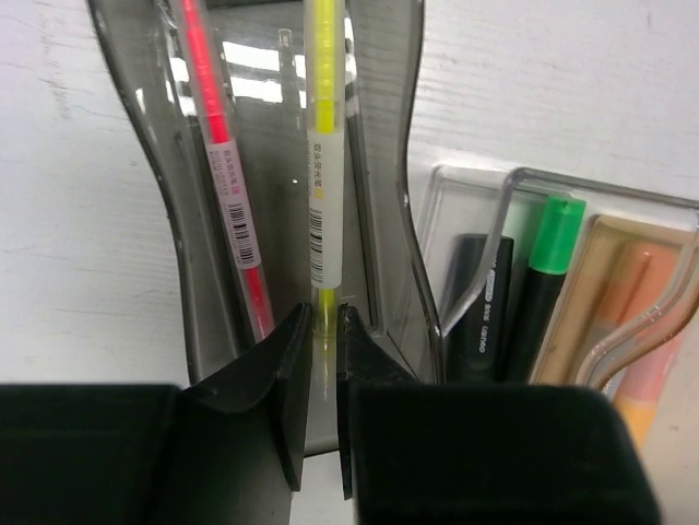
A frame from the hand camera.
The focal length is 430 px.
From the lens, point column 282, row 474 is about 0.066 m away.
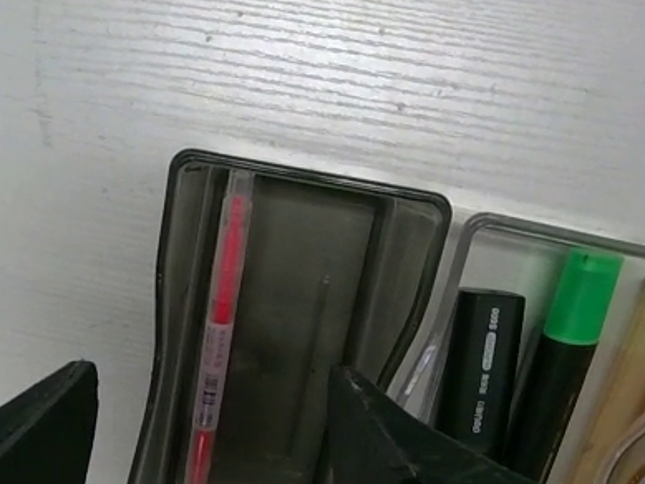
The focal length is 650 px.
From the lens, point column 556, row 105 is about 0.250 m away.
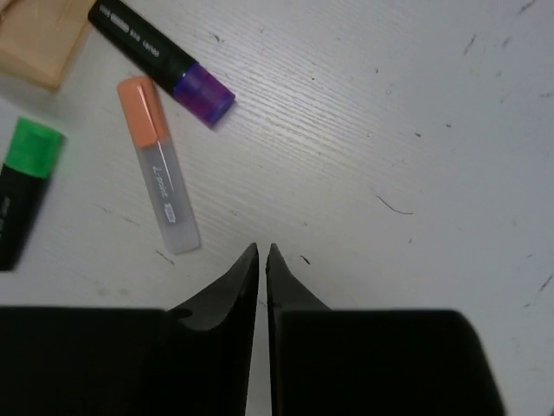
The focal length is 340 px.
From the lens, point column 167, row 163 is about 0.225 m away.
